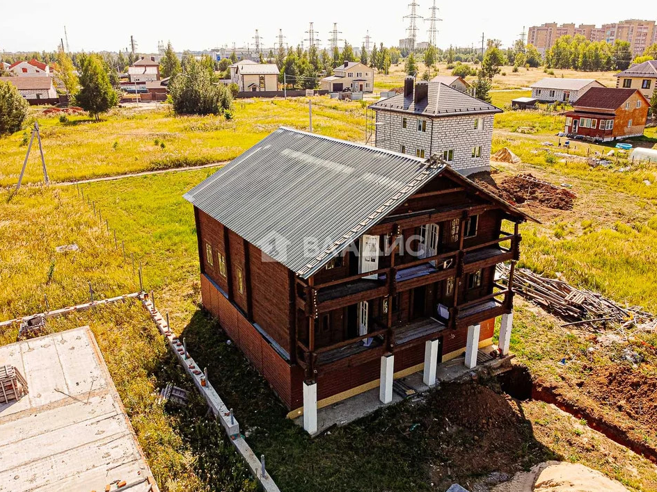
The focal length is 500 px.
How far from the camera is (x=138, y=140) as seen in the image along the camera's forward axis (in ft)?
178

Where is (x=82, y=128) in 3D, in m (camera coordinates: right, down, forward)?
(-31.64, -15.10, 64.47)

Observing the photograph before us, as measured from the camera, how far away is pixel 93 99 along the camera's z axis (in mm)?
72150

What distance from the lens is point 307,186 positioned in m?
16.0

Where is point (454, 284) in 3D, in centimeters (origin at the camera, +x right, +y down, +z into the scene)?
(391, 119, 1532)

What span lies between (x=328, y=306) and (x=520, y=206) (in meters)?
25.9

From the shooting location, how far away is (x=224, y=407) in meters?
14.9

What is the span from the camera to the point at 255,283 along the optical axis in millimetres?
16202

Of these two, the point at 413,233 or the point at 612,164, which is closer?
the point at 413,233

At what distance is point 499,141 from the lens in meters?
56.3

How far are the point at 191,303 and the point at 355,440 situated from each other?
1060 cm

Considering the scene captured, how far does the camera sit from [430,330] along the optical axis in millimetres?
15775

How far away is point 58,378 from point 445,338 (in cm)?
1219

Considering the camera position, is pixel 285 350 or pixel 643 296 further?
pixel 643 296

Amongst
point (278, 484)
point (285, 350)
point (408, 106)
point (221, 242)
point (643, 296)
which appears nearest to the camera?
point (278, 484)

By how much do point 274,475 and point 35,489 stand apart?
17.4 ft

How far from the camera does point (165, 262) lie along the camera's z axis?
2537 centimetres

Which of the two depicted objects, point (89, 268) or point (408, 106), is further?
point (408, 106)

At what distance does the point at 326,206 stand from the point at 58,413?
8.79m

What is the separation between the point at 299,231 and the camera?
45.9ft

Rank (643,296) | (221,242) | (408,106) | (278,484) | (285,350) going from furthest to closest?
(408,106)
(643,296)
(221,242)
(285,350)
(278,484)

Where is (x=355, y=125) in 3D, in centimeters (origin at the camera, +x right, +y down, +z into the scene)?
(349, -1567, 6440)

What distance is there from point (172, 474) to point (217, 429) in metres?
1.93
